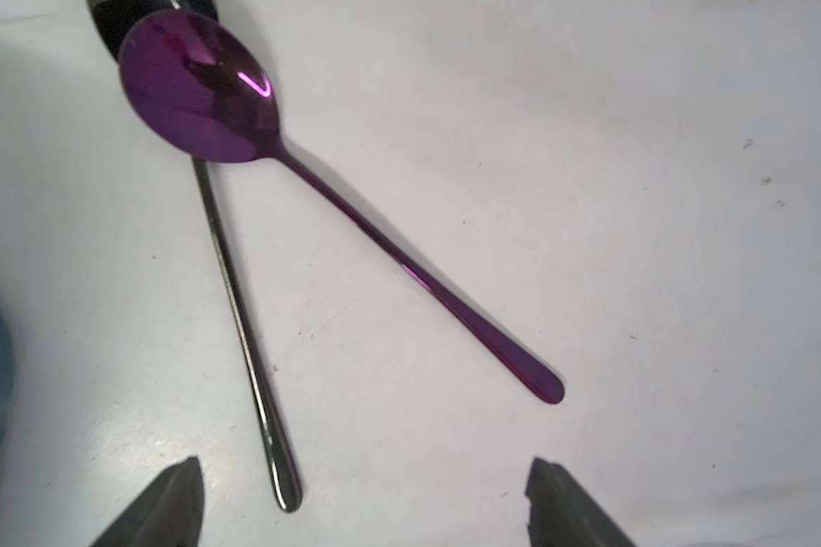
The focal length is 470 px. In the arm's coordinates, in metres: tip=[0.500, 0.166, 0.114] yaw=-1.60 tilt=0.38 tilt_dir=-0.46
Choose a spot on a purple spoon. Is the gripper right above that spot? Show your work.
Purple spoon: pixel (193, 80)
Going straight down, the gripper lands at: (327, 328)
Gap right in the picture ≈ -0.043 m
Gap up in the picture ≈ 0.085 m
Picture right, in the arm's axes = (cos(yaw), sin(yaw)) = (cos(-1.60), sin(-1.60)) = (-0.029, -1.000)
Picture up, in the arm's axes = (-sin(yaw), cos(yaw)) = (1.000, -0.029)
Move = gap right · picture right + gap up · picture up = -0.043 · (-0.029, -1.000) + 0.085 · (1.000, -0.029) = (0.086, 0.041) m
Goal = tip + move = (0.500, 0.166) + (0.086, 0.041) = (0.586, 0.207) m
Distance to move = √(0.086² + 0.041²) = 0.095 m
Lined up (within 0.02 m)? 0.095 ≥ 0.02, so no
